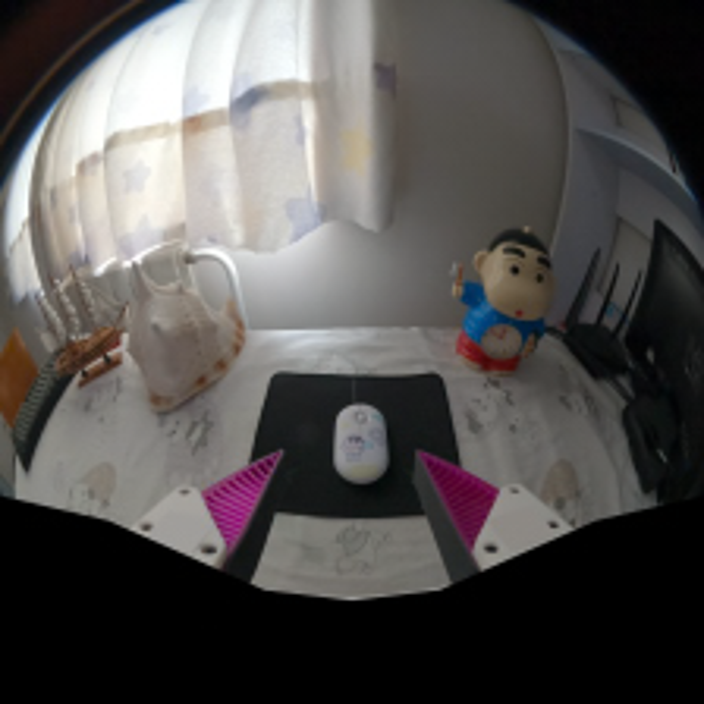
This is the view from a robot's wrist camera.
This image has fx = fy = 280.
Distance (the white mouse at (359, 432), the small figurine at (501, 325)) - 24.6cm
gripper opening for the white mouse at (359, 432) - 5.5cm
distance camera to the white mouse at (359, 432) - 30.0cm
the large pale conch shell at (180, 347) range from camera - 30.9cm
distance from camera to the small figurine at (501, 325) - 35.1cm
